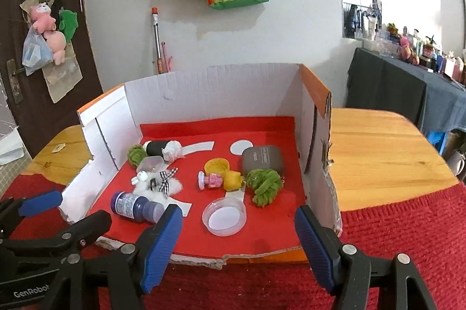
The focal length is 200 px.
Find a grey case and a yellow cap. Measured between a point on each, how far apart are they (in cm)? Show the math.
Grey case: at (263, 158), depth ~ 23.0 cm
Yellow cap: at (217, 166), depth ~ 24.6 cm
Offset across the image ~ 5.5 cm
Depth offset = 24.6 - 23.0 = 1.6 cm
Distance = sqrt(offset across the image**2 + depth offset**2) = sqrt(5.5**2 + 1.6**2) = 5.7 cm
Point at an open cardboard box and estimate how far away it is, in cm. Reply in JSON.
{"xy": [212, 94], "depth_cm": 27.7}
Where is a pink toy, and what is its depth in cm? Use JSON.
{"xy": [209, 180], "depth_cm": 21.6}
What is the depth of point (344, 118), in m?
0.341
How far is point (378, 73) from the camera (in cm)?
74.6
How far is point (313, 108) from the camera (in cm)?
19.0
